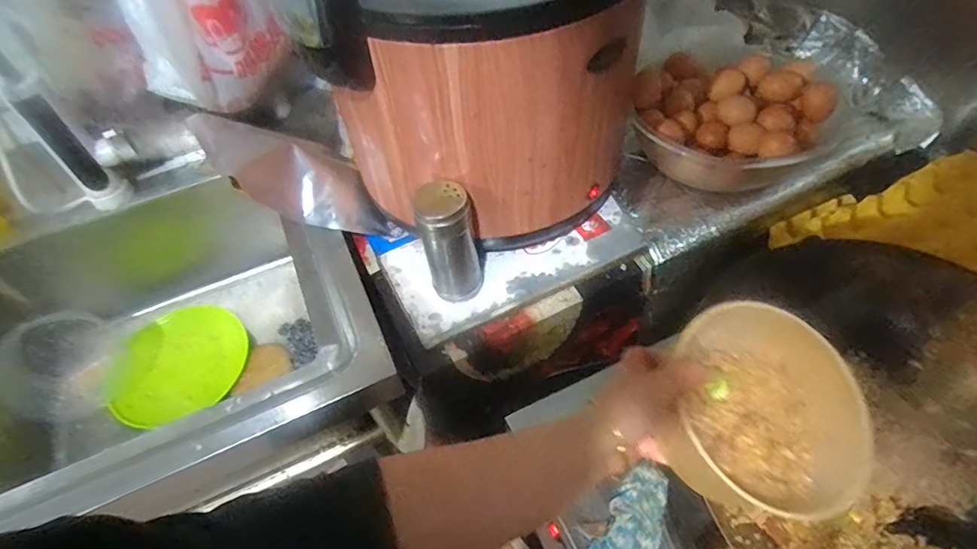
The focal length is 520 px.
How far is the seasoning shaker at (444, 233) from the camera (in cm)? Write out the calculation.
Edges: (438, 179), (460, 301)
True span: about 15.1 cm
Span in the image = sqrt((460 - 438)^2 + (301 - 179)^2) = 124 px
Depth = focal length * true span / span in the image = 520 * 15.1 / 124 = 63.3 cm
